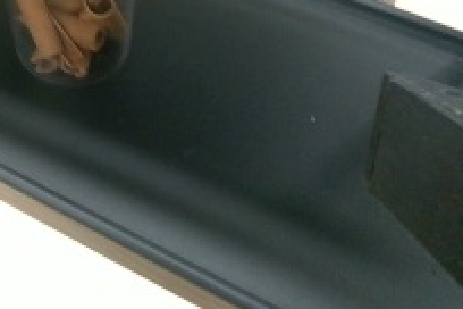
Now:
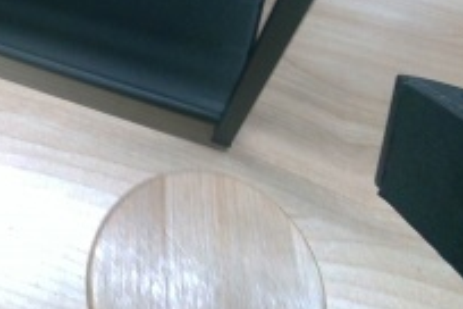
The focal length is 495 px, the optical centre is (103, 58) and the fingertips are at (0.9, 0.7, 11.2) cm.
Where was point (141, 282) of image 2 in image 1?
out of view
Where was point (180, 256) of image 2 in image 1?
out of view
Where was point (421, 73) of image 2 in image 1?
out of view
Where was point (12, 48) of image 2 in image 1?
[158, 250]
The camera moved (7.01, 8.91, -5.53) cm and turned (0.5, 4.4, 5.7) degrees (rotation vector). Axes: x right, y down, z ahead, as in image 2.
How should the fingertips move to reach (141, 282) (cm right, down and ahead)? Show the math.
In image 1: out of view, so can't triangulate
Depth by eye ~ 13.8 cm
Right of the camera = (x - centre x) * depth / focal length = (141 - 103) * 13.8 / 495 = 1.1 cm
Down from the camera = (y - centre y) * depth / focal length = (282 - 58) * 13.8 / 495 = 6.2 cm
Offset = (right, down, depth) - fingertips = (1.1, 6.2, 13.8) - (0.9, 0.7, 11.2) = (0.2, 5.5, 2.6) cm
Is that point where the fingertips would close? no
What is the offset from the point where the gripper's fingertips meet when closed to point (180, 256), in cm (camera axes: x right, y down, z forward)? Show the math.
In image 1: out of view, so can't triangulate
Depth by eye ~ 14.3 cm
Right of the camera = (x - centre x) * depth / focal length = (180 - 103) * 14.3 / 495 = 2.2 cm
Down from the camera = (y - centre y) * depth / focal length = (256 - 58) * 14.3 / 495 = 5.7 cm
Offset = (right, down, depth) - fingertips = (2.2, 5.7, 14.3) - (0.9, 0.7, 11.2) = (1.3, 5.0, 3.1) cm
Is that point where the fingertips would close? no
